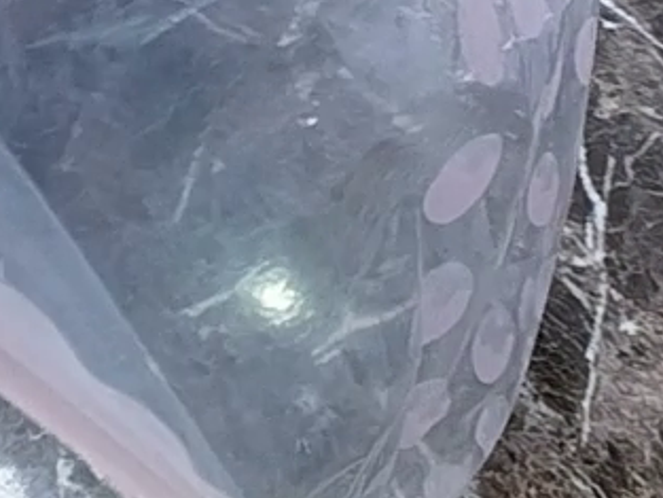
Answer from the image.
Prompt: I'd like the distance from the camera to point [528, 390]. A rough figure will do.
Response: 13 inches

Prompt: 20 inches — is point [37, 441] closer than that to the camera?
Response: yes

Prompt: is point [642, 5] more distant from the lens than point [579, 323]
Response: yes

